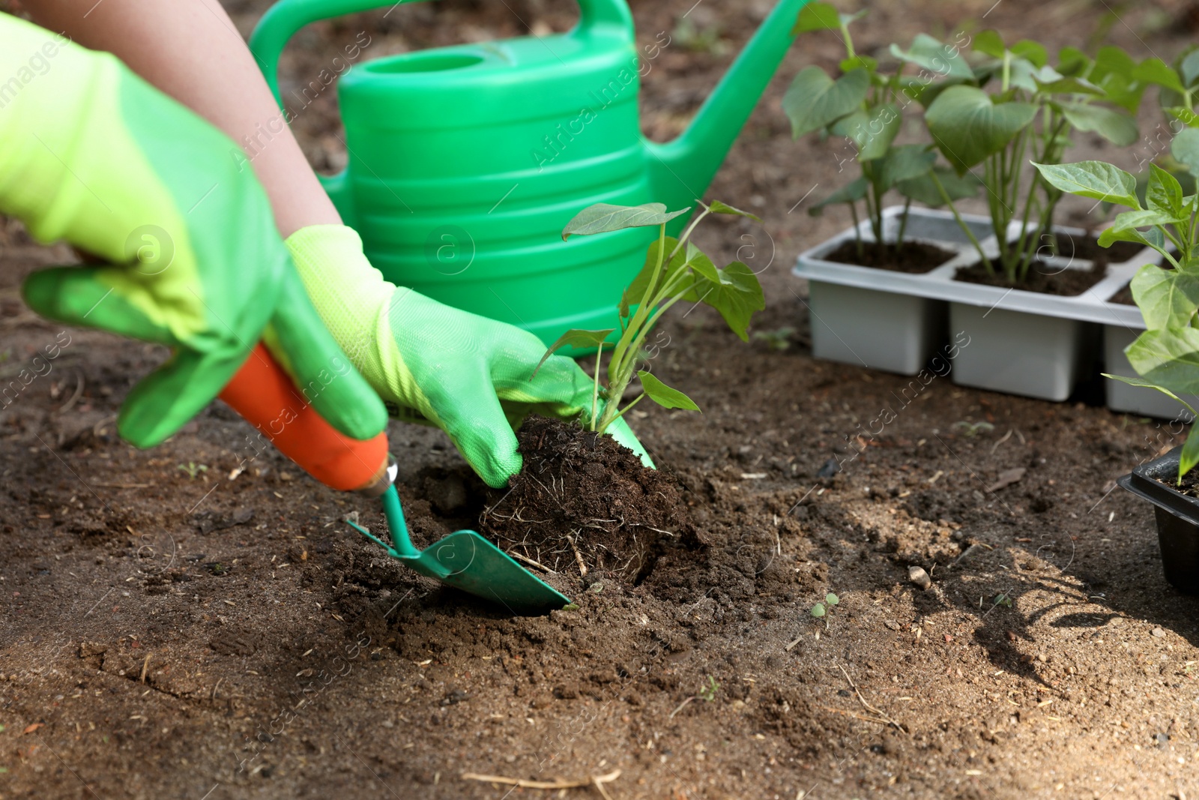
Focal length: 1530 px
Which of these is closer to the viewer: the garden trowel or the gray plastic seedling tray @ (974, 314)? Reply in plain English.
The garden trowel is the nearer one.

